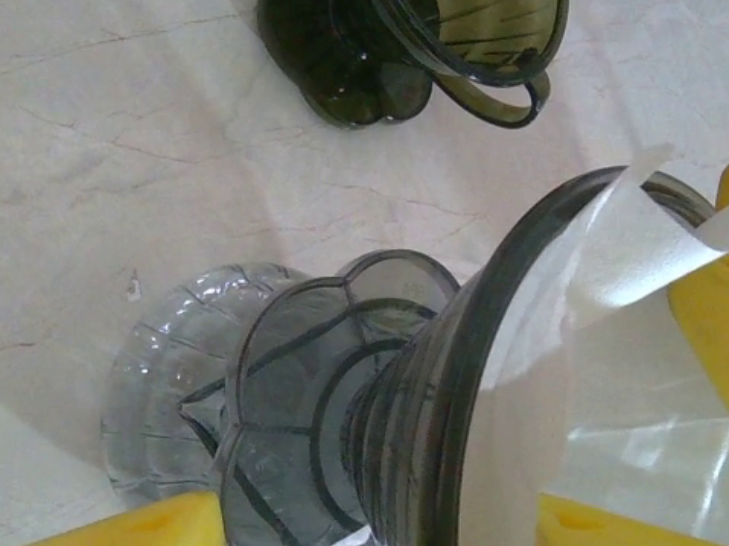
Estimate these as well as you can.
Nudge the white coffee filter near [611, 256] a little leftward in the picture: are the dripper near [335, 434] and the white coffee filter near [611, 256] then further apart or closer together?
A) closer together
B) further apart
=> A)
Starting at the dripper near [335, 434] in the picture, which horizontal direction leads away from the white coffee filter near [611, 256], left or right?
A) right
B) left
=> B)
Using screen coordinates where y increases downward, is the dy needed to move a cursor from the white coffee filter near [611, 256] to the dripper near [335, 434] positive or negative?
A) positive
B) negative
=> A)
